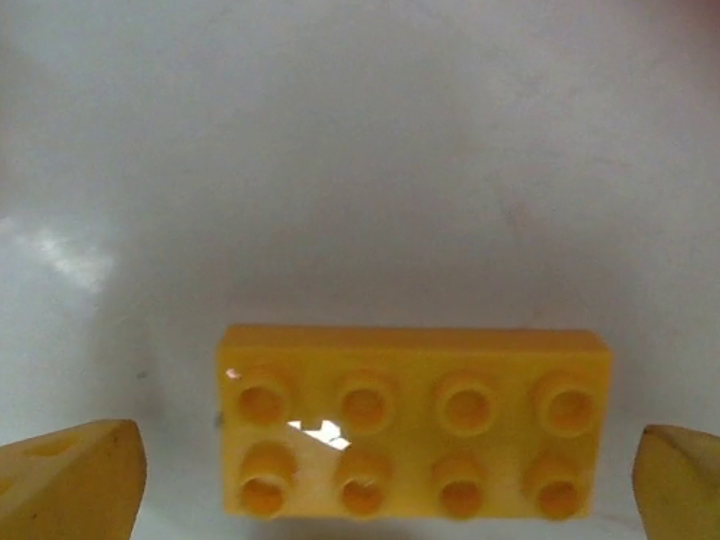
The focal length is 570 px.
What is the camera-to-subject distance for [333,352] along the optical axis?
0.090 metres

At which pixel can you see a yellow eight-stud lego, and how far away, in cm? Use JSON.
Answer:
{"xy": [415, 422], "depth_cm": 9.3}

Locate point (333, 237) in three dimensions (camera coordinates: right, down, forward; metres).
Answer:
(-0.004, -0.005, 0.094)

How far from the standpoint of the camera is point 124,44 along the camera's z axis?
0.086m

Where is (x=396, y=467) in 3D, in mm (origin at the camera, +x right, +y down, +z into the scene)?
(6, 32, 95)

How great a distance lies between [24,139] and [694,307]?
0.376 feet

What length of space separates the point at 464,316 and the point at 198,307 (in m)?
0.045

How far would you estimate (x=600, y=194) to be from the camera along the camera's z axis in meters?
0.091

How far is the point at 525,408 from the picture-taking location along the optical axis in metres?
0.091

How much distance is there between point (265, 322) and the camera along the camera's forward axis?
0.325 ft

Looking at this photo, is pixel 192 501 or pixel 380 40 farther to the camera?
pixel 192 501

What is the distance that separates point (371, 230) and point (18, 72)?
0.060 metres

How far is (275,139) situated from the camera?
90 mm

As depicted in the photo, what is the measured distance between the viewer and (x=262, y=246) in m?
0.095

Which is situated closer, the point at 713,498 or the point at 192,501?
the point at 713,498

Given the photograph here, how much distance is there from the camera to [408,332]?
3.80 inches

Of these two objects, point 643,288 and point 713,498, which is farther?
point 643,288

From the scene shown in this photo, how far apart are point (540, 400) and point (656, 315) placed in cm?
2.8
